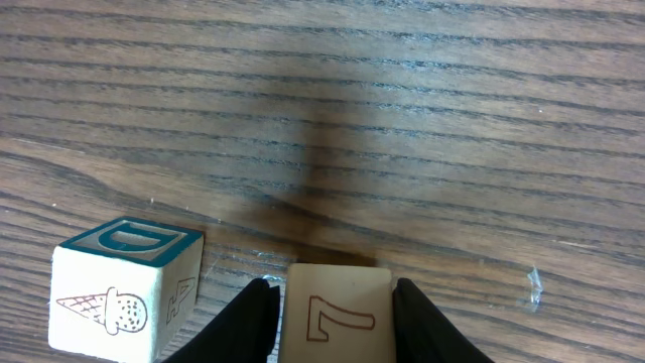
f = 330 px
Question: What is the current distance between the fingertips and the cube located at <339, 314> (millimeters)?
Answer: Approximately 13 millimeters

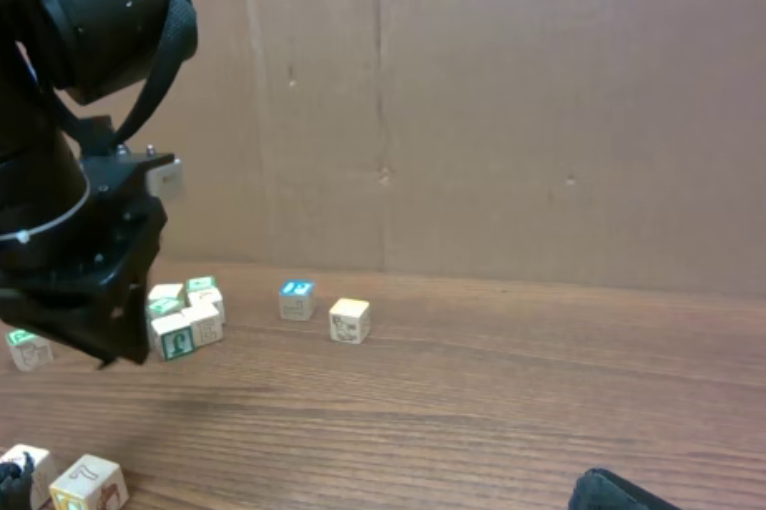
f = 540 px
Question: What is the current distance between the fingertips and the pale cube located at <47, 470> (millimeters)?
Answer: Approximately 315 millimeters

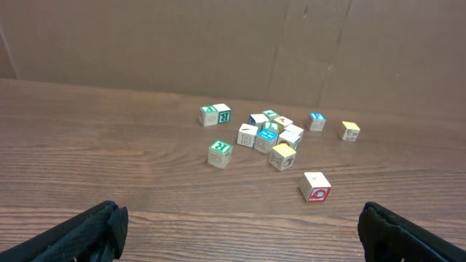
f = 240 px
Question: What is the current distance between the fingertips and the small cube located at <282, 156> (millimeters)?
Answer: Approximately 295 millimeters

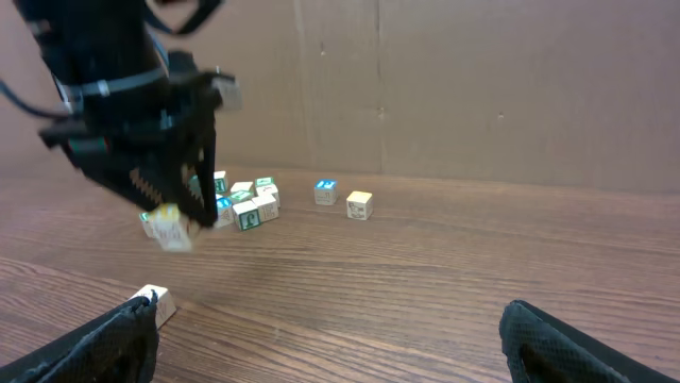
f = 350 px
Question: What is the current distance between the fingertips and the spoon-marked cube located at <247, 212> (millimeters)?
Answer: Approximately 419 millimeters

